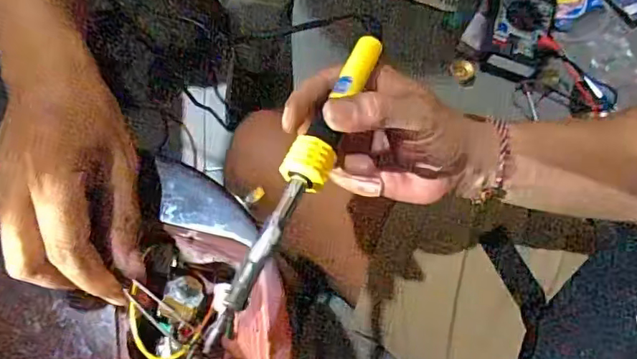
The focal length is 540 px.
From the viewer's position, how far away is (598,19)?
0.663 metres

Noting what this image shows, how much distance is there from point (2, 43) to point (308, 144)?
7.97 inches

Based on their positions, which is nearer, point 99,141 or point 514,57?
point 99,141

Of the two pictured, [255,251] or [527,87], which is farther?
[527,87]

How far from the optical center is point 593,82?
62.0 cm

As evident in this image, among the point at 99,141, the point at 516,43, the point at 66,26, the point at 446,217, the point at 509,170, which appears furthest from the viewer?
the point at 516,43

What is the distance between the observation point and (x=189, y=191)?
0.343 metres

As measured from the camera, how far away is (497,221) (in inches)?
17.78

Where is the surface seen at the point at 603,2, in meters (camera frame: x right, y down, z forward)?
(0.345, -0.214, 0.669)

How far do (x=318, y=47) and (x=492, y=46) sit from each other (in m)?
0.265

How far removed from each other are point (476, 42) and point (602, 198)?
0.290 metres

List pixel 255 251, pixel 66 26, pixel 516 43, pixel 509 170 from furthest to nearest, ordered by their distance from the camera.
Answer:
pixel 516 43
pixel 509 170
pixel 66 26
pixel 255 251

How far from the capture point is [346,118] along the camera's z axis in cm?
29.9

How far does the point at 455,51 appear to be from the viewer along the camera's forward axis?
2.032 ft

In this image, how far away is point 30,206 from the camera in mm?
269

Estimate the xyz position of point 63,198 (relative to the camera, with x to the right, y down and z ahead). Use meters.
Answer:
(-0.131, 0.010, 0.270)

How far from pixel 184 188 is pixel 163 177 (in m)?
0.016

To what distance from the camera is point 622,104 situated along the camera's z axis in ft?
2.042

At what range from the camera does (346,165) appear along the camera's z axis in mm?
324

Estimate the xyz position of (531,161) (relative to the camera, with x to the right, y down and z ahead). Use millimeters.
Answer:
(143, -12, 366)

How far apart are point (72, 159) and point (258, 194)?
12.6cm

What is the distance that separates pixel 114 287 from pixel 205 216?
7.3cm
